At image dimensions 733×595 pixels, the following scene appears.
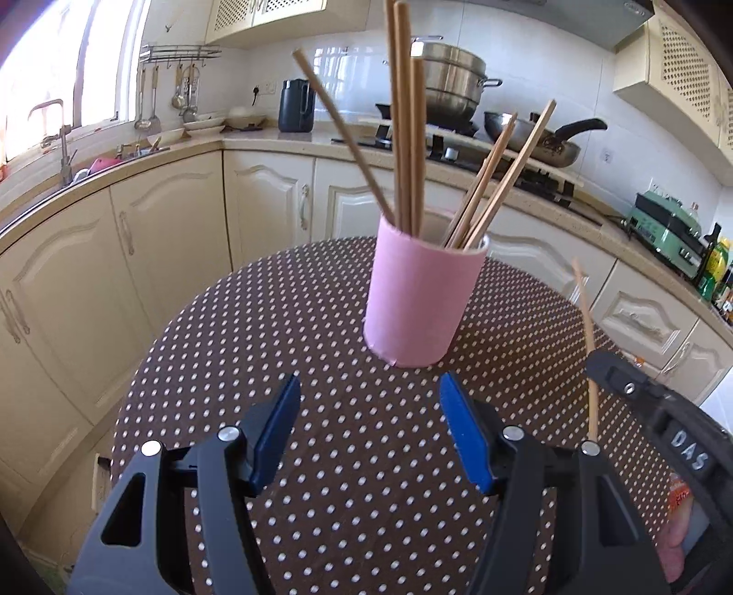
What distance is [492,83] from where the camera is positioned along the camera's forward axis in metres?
0.607

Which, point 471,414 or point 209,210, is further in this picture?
point 209,210

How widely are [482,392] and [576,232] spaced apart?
511 mm

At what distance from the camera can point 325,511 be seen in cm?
13.2

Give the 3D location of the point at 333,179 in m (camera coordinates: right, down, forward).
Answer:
(-0.094, -0.337, 0.691)

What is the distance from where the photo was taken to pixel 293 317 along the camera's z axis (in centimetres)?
25.8

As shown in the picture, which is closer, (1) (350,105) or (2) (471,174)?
(2) (471,174)

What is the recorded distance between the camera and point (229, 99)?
1110 millimetres

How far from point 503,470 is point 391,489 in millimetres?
113

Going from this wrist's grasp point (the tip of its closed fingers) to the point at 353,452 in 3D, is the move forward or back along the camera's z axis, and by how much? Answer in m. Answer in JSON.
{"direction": "forward", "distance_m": 0.036}

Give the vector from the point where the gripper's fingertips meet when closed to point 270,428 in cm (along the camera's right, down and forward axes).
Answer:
(-3.1, 0.4, -5.0)

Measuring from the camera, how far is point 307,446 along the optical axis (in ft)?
0.540

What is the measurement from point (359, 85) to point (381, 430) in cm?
136.8

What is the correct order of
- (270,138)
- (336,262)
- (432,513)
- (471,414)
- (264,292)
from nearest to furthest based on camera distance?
(471,414), (432,513), (264,292), (336,262), (270,138)

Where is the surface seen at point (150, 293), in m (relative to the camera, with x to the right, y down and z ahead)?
(-0.723, -0.044, 0.727)

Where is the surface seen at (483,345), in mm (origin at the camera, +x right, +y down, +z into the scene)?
(113, 39, 262)

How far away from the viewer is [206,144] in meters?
0.701

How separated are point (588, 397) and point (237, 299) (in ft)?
1.246

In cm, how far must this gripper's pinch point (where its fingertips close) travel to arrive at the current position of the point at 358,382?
8.6

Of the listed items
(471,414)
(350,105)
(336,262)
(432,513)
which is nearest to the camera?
(471,414)

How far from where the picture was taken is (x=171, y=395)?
16.9 centimetres

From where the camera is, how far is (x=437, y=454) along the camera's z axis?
0.171 metres

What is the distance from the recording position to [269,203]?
82.9 centimetres

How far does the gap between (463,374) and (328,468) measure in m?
0.138

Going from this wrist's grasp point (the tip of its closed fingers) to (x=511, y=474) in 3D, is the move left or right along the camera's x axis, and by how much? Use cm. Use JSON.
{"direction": "right", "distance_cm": 3.8}

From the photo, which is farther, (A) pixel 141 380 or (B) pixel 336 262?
(B) pixel 336 262

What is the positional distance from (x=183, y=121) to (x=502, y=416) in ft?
5.333
